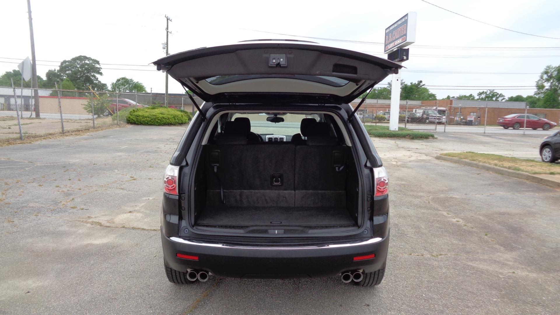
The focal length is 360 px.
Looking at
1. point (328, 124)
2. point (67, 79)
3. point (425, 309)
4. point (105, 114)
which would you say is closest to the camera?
point (425, 309)

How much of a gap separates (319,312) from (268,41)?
6.51 feet

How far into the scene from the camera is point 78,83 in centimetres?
7894

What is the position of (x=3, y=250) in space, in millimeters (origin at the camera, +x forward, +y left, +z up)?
(3732, 2882, -972)

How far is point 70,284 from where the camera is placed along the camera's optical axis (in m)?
3.08

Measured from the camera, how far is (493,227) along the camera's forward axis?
4.75 metres

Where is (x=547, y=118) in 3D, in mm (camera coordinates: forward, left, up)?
(44531, -33226, 4858)

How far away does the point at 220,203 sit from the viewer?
11.3ft

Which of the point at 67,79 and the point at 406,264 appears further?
the point at 67,79

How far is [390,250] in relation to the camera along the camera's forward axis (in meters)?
3.91

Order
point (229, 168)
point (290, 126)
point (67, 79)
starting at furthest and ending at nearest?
point (67, 79), point (290, 126), point (229, 168)

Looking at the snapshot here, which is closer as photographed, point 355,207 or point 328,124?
point 355,207

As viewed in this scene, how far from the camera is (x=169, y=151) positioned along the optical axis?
11344mm

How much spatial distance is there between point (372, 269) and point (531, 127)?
37.4 metres

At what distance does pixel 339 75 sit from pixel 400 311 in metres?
1.82

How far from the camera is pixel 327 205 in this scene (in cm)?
350

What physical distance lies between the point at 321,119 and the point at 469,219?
2530mm

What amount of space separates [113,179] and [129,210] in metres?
2.28

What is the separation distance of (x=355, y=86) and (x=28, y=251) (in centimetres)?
369

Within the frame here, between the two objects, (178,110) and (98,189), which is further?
(178,110)

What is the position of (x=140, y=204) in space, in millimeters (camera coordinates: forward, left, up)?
(5496, 2137, -720)

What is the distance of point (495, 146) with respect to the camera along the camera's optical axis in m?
16.1

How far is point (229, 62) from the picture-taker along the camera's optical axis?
231cm
